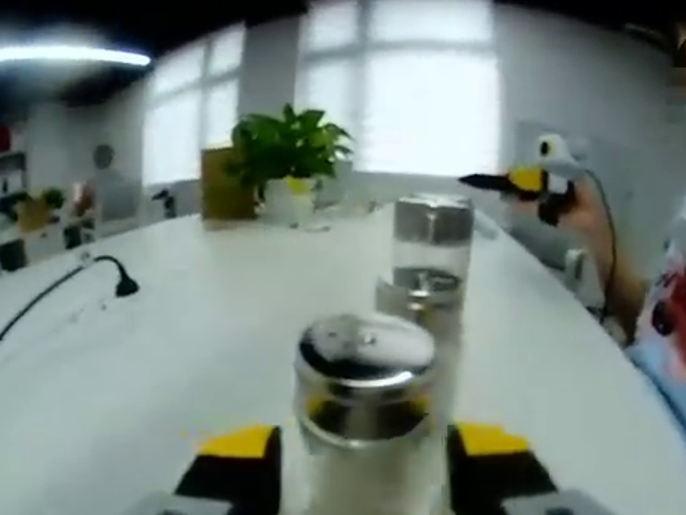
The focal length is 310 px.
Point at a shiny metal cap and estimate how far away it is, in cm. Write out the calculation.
Pixel: (425, 218)
Edges: (395, 219), (473, 219)
Size in pixels = 473 - 395 = 78 px
Physical size: about 5.1 cm
Depth = focal length * physical size / size in pixels = 310 * 5.1 / 78 = 20.3 cm
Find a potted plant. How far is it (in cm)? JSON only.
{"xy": [285, 153], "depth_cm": 83.5}
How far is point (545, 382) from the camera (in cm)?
20.6
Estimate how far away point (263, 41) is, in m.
2.22
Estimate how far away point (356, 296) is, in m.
0.36
